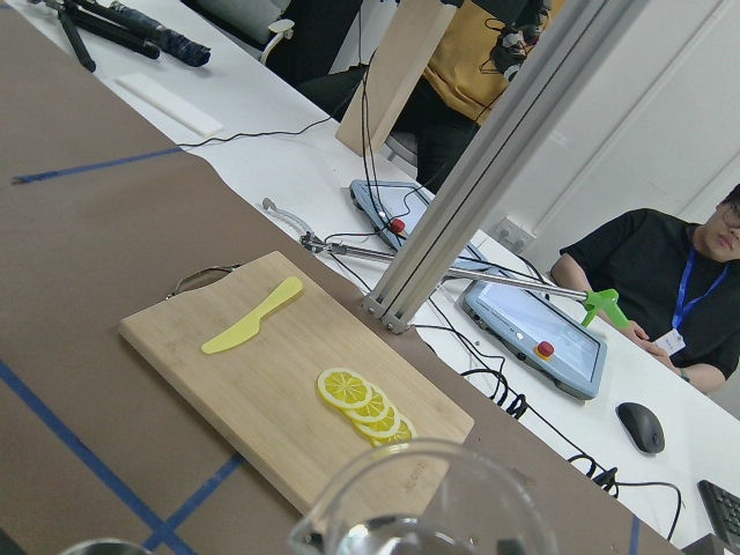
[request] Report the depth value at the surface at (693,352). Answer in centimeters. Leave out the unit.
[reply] 148.5
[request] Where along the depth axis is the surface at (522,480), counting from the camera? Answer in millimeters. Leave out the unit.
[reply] 618
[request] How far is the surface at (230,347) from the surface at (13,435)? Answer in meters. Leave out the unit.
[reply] 0.195
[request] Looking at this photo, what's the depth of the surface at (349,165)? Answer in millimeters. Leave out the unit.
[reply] 1274
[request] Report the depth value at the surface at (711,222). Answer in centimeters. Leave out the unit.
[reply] 145.4
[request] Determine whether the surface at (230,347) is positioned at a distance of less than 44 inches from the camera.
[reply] yes
